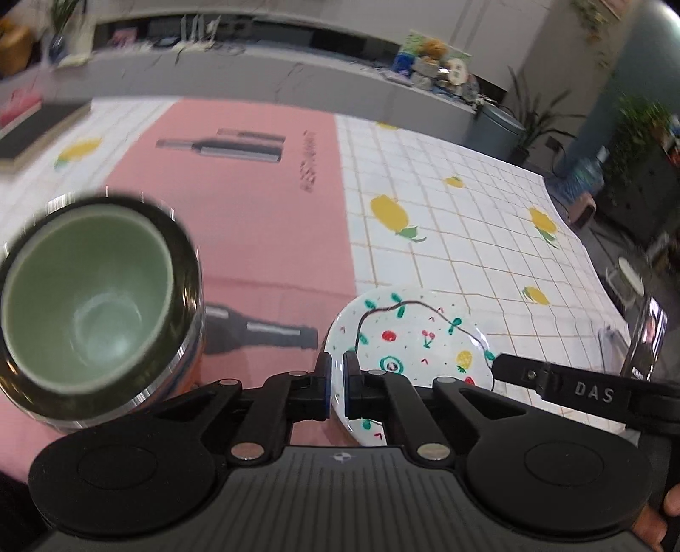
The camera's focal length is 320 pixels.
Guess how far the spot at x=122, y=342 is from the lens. ~14.3 cm
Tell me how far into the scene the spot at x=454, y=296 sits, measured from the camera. ~31.0 cm
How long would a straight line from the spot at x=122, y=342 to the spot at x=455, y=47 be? ~194.3 cm
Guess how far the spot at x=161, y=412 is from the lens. ~7.1 cm
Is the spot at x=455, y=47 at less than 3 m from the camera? Yes
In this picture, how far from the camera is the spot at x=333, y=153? ~43.0 cm
